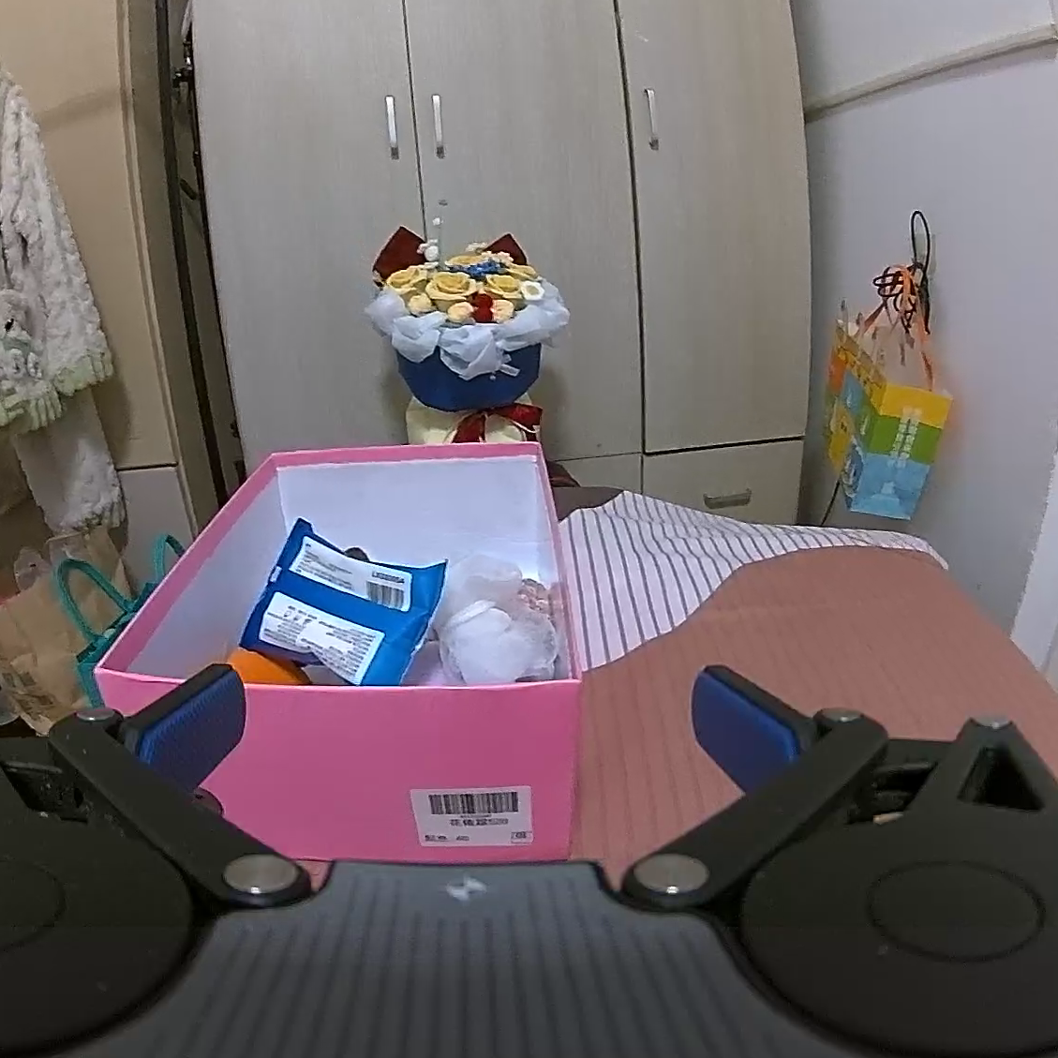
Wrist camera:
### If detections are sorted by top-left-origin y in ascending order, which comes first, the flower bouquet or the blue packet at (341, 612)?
the flower bouquet

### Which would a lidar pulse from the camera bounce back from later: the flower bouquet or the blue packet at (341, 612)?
the flower bouquet

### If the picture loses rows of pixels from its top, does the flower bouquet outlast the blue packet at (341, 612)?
no

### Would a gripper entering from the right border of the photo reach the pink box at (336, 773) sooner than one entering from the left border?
no

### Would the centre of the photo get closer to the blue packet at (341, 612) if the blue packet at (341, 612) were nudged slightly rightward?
yes

